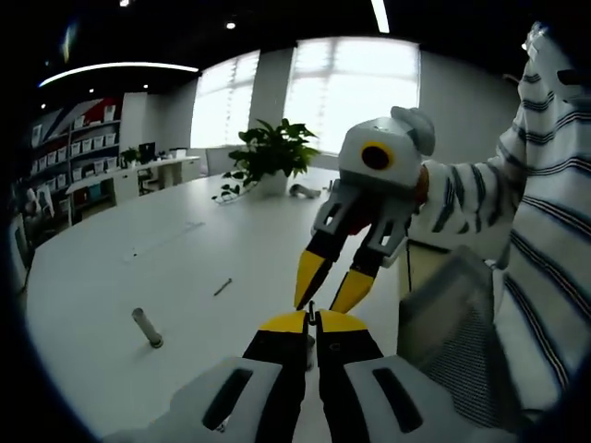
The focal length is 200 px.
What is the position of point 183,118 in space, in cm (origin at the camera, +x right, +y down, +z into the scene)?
(-289.8, -246.2, 329.8)

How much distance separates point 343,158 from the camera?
0.17 metres

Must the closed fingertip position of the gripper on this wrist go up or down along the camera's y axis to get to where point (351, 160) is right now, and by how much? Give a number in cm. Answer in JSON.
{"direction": "up", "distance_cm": 11.6}

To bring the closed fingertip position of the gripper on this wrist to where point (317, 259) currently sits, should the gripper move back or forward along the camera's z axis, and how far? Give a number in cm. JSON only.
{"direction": "forward", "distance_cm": 4.3}

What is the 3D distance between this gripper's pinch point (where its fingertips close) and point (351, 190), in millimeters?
124

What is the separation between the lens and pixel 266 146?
2.611 feet

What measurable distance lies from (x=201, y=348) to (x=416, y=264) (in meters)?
2.07

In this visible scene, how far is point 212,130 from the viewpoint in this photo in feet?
10.19

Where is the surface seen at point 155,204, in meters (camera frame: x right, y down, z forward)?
(-0.675, -0.093, 0.659)

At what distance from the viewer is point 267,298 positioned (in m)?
0.32

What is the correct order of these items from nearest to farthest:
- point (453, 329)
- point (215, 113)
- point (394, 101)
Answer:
point (453, 329), point (394, 101), point (215, 113)

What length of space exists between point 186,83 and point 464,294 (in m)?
5.41

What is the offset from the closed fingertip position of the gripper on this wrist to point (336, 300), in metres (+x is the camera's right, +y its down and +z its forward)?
(0.017, -0.002, 0.024)

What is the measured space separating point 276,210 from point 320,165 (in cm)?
192.5

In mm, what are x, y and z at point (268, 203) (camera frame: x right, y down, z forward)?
(-167, -90, 782)

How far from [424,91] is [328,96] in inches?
48.77

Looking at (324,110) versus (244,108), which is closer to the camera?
(324,110)

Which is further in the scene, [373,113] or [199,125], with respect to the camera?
[199,125]

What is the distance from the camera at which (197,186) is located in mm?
944

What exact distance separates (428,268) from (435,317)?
1848 mm

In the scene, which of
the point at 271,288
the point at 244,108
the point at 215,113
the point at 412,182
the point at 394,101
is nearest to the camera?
the point at 412,182

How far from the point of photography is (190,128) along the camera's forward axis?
3.30 metres

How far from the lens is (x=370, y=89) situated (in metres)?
1.92

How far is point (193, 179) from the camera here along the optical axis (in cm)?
273.9

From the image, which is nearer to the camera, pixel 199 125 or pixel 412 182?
pixel 412 182

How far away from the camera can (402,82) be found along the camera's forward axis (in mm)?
1730

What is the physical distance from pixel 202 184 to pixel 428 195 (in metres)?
1.13
